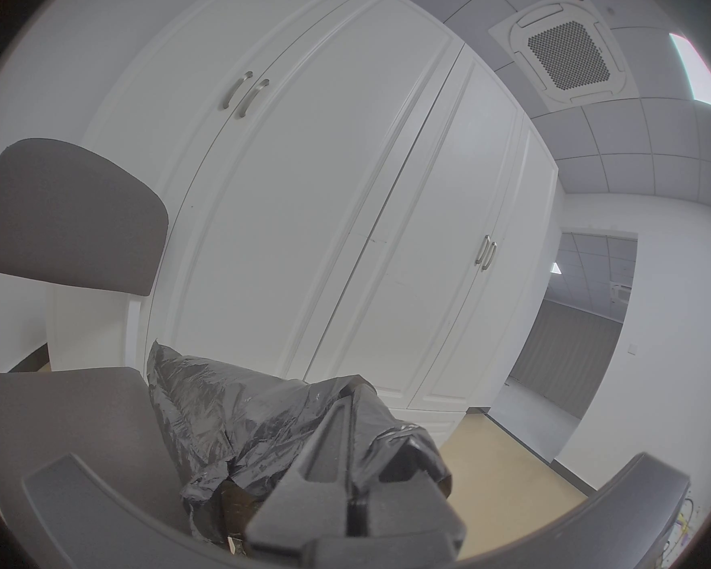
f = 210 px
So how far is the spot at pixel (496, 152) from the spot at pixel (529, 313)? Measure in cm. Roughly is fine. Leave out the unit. 204
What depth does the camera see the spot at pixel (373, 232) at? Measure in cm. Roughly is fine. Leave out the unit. 49
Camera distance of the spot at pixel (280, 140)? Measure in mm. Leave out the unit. 377
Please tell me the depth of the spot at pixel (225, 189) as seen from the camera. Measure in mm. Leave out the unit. 362
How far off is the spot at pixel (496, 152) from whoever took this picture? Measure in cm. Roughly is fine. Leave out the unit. 57
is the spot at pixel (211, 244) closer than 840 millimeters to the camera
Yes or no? Yes
